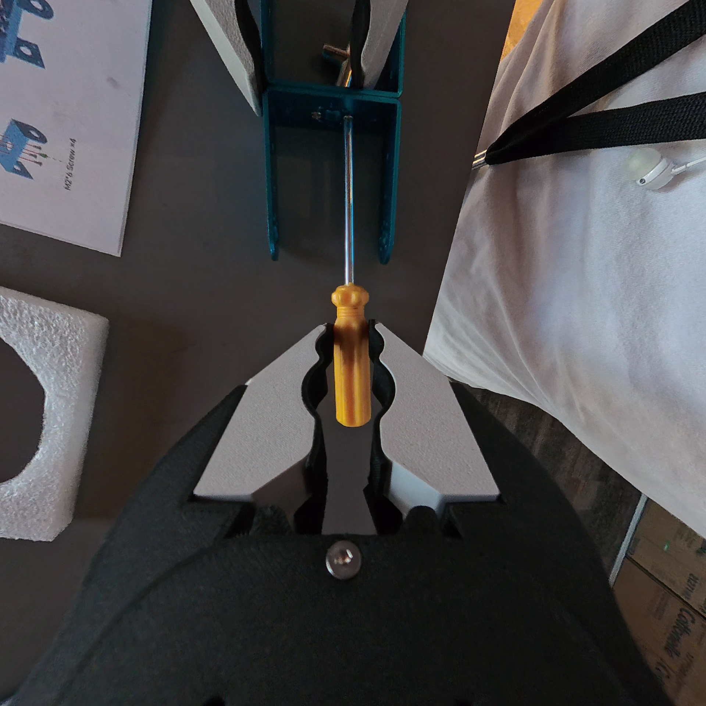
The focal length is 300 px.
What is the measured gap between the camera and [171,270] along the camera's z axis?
0.479 ft

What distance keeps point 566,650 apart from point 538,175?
222mm

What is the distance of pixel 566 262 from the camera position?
0.17 meters

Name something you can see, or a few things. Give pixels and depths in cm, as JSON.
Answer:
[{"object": "cardboard box", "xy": [668, 611], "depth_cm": 159.3}, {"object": "screwdriver", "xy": [351, 374], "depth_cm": 14.2}, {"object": "blue U-shaped metal bracket", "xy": [332, 114], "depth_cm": 13.2}]

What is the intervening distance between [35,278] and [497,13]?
0.833ft

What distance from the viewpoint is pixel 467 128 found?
0.498ft

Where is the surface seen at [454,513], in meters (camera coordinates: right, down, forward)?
(0.021, 0.033, 0.060)

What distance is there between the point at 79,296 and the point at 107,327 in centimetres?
1.9

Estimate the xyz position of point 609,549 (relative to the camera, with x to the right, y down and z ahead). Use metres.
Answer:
(1.574, 1.206, 1.820)

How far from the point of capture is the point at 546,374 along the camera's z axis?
0.20 metres

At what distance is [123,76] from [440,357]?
1.064ft

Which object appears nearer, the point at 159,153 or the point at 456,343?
the point at 159,153

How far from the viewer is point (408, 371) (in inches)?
3.95

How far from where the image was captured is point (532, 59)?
0.18 m

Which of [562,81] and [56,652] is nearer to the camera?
[56,652]

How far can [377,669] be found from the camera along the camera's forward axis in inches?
1.55

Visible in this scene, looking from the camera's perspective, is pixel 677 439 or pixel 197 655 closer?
pixel 197 655

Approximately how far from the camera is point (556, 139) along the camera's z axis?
0.16 meters
